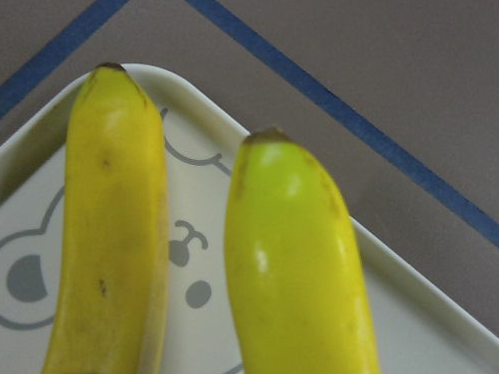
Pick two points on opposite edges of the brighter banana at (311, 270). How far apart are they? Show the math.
Physical size ~ 3.6 cm
Edges: (227, 287), (361, 261)
Apparent size = sqrt((361 - 227)**2 + (287 - 261)**2) = 136 px
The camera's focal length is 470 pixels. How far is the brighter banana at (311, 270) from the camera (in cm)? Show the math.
Depth = focal length * physical size / apparent size = 470 * 3.6 / 136 = 12.4 cm
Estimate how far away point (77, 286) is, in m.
0.139
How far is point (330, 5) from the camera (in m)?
0.225
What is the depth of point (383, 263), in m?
0.193
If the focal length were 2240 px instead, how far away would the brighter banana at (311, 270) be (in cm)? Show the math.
Depth = focal length * physical size / apparent size = 2240 * 3.6 / 136 = 59.3 cm
